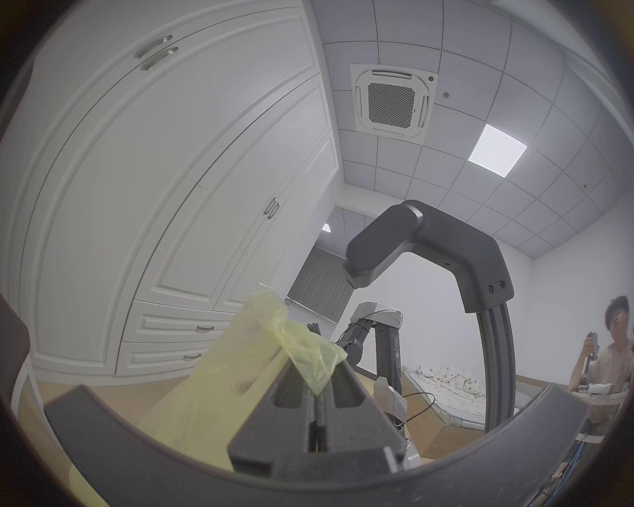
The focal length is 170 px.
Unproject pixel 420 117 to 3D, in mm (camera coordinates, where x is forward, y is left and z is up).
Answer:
(1332, -1096, 1446)

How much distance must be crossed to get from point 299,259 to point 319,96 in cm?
226.7

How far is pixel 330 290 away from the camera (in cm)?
686.9

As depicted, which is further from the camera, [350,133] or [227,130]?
[350,133]

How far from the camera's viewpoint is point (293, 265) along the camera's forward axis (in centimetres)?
261.6

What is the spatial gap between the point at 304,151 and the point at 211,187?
587 mm

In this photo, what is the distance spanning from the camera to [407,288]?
91.43 inches

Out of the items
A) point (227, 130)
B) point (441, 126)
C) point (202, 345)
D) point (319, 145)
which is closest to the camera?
point (227, 130)

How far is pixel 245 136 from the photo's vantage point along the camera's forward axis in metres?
0.541

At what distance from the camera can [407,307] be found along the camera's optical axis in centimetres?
223.3

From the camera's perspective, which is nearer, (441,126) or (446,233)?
(446,233)

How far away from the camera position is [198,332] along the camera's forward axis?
0.681m

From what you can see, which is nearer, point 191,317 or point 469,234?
point 469,234

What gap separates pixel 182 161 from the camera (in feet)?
1.284

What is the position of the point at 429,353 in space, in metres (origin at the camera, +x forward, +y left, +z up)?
(1.917, -1.573, -1.396)

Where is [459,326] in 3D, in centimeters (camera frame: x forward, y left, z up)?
(191.8, -207.1, -106.0)

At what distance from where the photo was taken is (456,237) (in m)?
0.165

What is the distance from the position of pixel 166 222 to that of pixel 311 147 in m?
0.851

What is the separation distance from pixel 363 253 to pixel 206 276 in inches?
28.37

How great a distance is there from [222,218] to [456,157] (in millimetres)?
2465

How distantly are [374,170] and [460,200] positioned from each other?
1.423 m

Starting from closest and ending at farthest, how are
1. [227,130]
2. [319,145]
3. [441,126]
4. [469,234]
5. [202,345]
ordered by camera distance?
1. [469,234]
2. [227,130]
3. [202,345]
4. [319,145]
5. [441,126]

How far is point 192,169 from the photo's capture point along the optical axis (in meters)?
0.433
